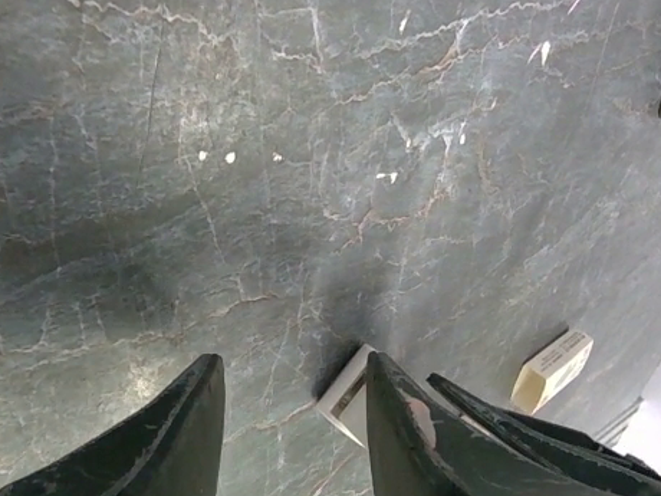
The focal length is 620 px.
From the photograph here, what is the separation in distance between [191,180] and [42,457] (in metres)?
0.072

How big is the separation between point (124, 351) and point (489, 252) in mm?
159

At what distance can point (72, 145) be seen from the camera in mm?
109

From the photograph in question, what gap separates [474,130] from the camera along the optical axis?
20.0cm

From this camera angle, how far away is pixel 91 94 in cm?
10.7

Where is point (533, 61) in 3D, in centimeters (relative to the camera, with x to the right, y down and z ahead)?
(6.5, -6.0, 20.6)

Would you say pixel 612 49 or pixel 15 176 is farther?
pixel 612 49

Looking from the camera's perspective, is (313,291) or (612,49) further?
(612,49)

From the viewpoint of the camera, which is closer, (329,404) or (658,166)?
(329,404)

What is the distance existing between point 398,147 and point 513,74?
53 mm

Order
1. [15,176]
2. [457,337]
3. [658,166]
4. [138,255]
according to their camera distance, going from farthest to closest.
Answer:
[658,166], [457,337], [138,255], [15,176]

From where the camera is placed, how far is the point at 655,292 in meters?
0.516

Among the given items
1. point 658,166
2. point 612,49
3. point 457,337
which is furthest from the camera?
point 658,166

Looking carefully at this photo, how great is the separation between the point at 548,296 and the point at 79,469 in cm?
29.2

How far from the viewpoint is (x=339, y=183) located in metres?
0.165

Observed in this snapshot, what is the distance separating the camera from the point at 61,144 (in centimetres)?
10.7

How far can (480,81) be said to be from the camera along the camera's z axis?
0.623 feet

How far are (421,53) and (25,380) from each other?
12.3 centimetres

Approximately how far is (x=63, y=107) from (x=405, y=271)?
13.2 centimetres

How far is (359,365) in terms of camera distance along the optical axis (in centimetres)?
21.8

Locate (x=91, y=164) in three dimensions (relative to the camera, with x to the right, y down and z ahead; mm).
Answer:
(-44, -15, 113)

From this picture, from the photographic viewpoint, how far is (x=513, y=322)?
31.4 cm

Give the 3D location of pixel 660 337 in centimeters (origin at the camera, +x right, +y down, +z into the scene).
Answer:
(33.3, 9.1, 64.0)
